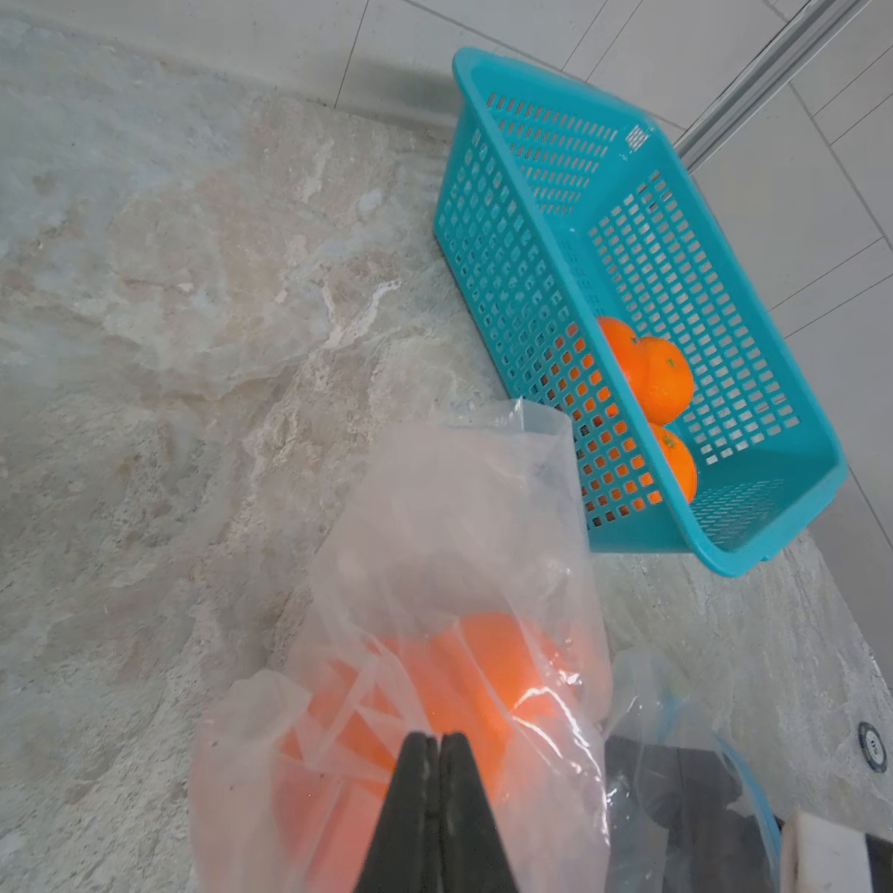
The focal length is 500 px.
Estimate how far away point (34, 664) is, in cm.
19.0
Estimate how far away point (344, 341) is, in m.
0.32
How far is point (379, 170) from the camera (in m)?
0.40
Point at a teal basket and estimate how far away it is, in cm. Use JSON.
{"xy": [578, 231], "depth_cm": 51.5}
